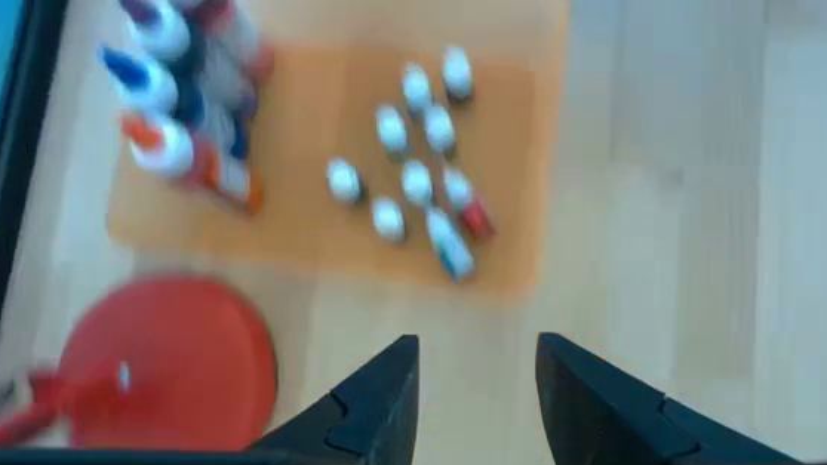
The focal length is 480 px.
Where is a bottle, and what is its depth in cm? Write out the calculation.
Position in the image: (174, 154)
Endpoints: (180, 184), (203, 139)
Apparent size = sqrt((203 - 180)^2 + (184 - 139)^2) = 51 px
True size: about 2.8 cm
Distance from the camera = focal length * true size / apparent size = 480 * 2.8 / 51 = 26.4 cm
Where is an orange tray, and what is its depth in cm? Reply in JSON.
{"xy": [346, 43], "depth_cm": 34.7}
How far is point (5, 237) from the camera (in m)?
0.344
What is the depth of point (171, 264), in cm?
33.5
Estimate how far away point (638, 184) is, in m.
0.313
